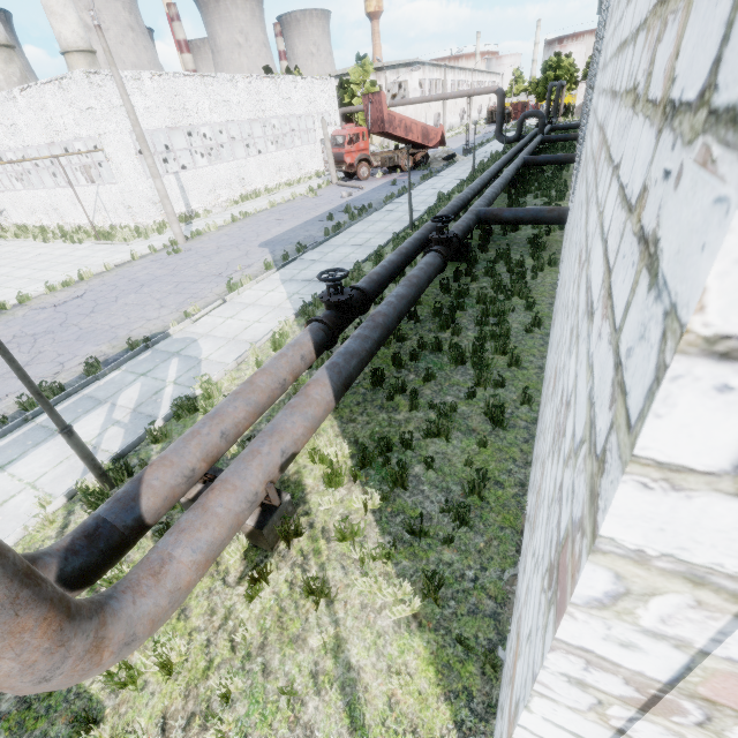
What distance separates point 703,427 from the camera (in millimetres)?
591

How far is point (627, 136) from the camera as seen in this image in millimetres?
1460

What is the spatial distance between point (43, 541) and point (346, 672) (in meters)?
4.79

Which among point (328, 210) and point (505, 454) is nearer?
point (505, 454)

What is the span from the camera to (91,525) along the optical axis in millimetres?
3898

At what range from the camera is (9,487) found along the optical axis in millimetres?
6273

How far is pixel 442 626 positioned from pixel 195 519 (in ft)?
9.28

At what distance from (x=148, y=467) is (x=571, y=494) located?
187 inches

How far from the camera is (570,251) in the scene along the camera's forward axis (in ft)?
16.9

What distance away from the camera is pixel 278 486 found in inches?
223

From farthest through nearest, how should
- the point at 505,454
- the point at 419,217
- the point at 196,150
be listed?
the point at 196,150 → the point at 419,217 → the point at 505,454

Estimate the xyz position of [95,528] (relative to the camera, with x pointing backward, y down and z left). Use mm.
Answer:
(-3873, 1676, 2875)

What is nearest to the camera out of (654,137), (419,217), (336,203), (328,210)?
(654,137)

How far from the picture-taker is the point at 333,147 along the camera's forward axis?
30234 millimetres

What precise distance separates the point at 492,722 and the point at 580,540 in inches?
139

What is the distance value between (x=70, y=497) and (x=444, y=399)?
6.43 metres

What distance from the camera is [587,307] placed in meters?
1.82

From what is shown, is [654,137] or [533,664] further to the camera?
[533,664]

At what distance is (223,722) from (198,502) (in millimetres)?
2008

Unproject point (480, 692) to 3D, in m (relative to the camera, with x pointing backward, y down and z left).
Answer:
(-3.44, 3.02, -1.04)

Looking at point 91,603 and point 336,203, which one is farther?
point 336,203

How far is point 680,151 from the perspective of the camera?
71 centimetres

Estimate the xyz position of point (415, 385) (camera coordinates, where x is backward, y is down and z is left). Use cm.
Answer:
(-734, 33, -93)
